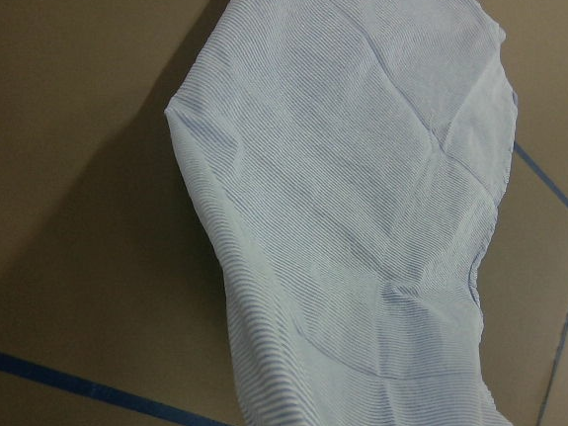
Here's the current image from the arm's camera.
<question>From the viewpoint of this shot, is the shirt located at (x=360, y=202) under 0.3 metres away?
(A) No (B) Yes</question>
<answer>(A)</answer>
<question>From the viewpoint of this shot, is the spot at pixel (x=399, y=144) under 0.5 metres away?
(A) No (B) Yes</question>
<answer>(B)</answer>
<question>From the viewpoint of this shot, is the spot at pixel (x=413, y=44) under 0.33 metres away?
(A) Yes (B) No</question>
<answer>(B)</answer>
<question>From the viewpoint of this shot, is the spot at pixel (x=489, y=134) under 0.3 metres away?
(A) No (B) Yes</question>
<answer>(A)</answer>
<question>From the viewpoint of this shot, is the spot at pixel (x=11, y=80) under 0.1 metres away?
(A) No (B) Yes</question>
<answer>(A)</answer>
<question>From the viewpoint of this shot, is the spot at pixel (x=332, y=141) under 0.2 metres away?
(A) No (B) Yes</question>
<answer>(A)</answer>
